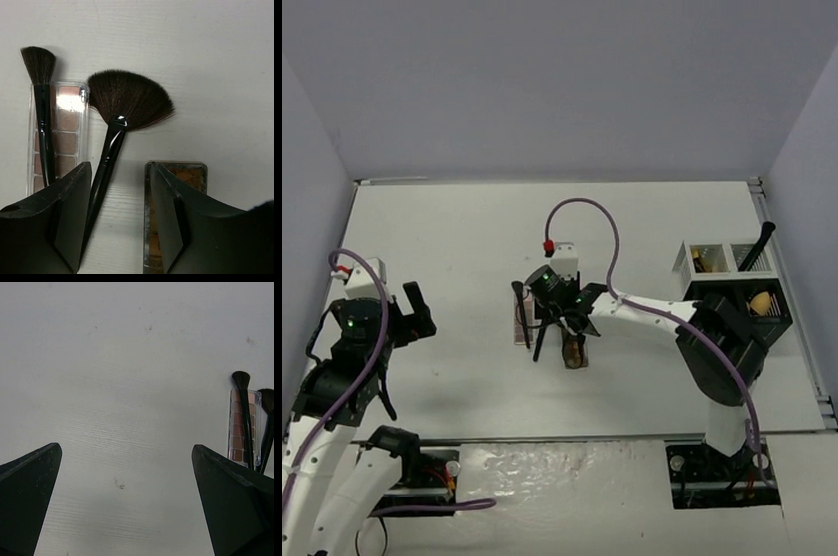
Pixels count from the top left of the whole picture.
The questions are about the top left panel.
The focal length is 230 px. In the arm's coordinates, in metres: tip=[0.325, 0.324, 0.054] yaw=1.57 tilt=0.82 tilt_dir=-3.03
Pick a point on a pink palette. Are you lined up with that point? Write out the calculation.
Pink palette: at (68, 131)
Spot straight below the gripper: (128, 157)
Error right in the image ≈ -0.053 m
Error up in the image ≈ 0.024 m
Image right, in the arm's axes = (cos(yaw), sin(yaw)) = (cos(1.57), sin(1.57)) = (0.001, 1.000)
Image up, in the arm's axes = (-sin(yaw), cos(yaw)) = (-1.000, 0.001)
Move = error right × image right + error up × image up = -0.053 × (0.001, 1.000) + 0.024 × (-1.000, 0.001) = (-0.024, -0.053) m
New position = tip + move = (0.325, 0.324) + (-0.024, -0.053) = (0.301, 0.271) m
Length of the move = √((-0.024)² + (-0.053)²) = 0.058 m
Lined up (within 0.02 m)? 0.058 ≥ 0.02, so no
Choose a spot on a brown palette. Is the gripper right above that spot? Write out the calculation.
Brown palette: at (184, 171)
Spot straight below the gripper: (128, 157)
Error right in the image ≈ 0.047 m
Error up in the image ≈ -0.010 m
Image right, in the arm's axes = (cos(yaw), sin(yaw)) = (cos(1.57), sin(1.57)) = (0.001, 1.000)
Image up, in the arm's axes = (-sin(yaw), cos(yaw)) = (-1.000, 0.001)
Move = error right × image right + error up × image up = 0.047 × (0.001, 1.000) + (-0.010) × (-1.000, 0.001) = (0.010, 0.047) m
New position = tip + move = (0.325, 0.324) + (0.010, 0.047) = (0.335, 0.371) m
Length of the move = √(0.010² + 0.047²) = 0.048 m
Lined up (within 0.02 m)? 0.048 ≥ 0.02, so no
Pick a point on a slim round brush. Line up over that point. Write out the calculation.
Slim round brush: at (39, 63)
Spot straight below the gripper: (128, 157)
Error right in the image ≈ -0.072 m
Error up in the image ≈ 0.081 m
Image right, in the arm's axes = (cos(yaw), sin(yaw)) = (cos(1.57), sin(1.57)) = (0.001, 1.000)
Image up, in the arm's axes = (-sin(yaw), cos(yaw)) = (-1.000, 0.001)
Move = error right × image right + error up × image up = -0.072 × (0.001, 1.000) + 0.081 × (-1.000, 0.001) = (-0.081, -0.072) m
New position = tip + move = (0.325, 0.324) + (-0.081, -0.072) = (0.244, 0.252) m
Length of the move = √((-0.081)² + (-0.072)²) = 0.108 m
Already lined up (within 0.02 m)? 0.108 ≥ 0.02, so no
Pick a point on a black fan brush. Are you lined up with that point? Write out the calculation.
Black fan brush: at (128, 97)
Spot straight below the gripper: (128, 157)
Error right in the image ≈ 0.001 m
Error up in the image ≈ 0.052 m
Image right, in the arm's axes = (cos(yaw), sin(yaw)) = (cos(1.57), sin(1.57)) = (0.001, 1.000)
Image up, in the arm's axes = (-sin(yaw), cos(yaw)) = (-1.000, 0.001)
Move = error right × image right + error up × image up = 0.001 × (0.001, 1.000) + 0.052 × (-1.000, 0.001) = (-0.052, 0.001) m
New position = tip + move = (0.325, 0.324) + (-0.052, 0.001) = (0.273, 0.325) m
Length of the move = √((-0.052)² + 0.001²) = 0.052 m
Lined up (within 0.02 m)? 0.052 ≥ 0.02, so no
